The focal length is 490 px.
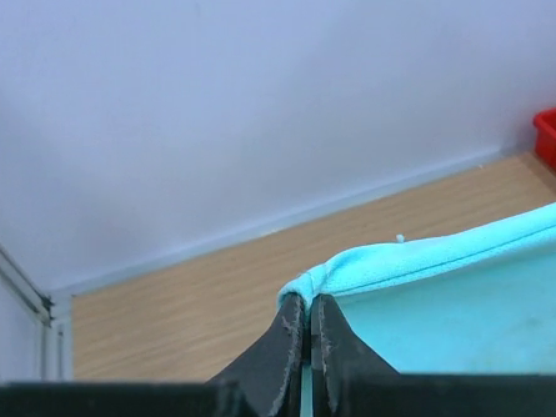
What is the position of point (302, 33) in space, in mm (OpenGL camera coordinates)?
(35, 237, -677)

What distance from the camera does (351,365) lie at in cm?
8.6

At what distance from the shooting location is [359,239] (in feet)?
2.70

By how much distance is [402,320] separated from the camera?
183 millimetres

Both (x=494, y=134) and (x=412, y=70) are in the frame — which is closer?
(x=412, y=70)

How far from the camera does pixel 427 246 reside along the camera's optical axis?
152 mm

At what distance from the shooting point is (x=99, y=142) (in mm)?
699

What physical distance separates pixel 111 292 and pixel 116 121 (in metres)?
0.29

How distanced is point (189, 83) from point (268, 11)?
5.47 inches

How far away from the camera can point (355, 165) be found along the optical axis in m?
0.86

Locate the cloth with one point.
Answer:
(521, 299)

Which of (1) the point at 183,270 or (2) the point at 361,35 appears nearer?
(2) the point at 361,35

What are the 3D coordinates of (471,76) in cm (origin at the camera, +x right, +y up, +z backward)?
(32.3, 22.0, -80.4)

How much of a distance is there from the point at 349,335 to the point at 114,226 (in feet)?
2.44

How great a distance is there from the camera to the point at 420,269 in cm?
15.0

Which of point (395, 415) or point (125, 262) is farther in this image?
point (125, 262)

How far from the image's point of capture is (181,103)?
2.280 ft

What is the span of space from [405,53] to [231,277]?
443 mm
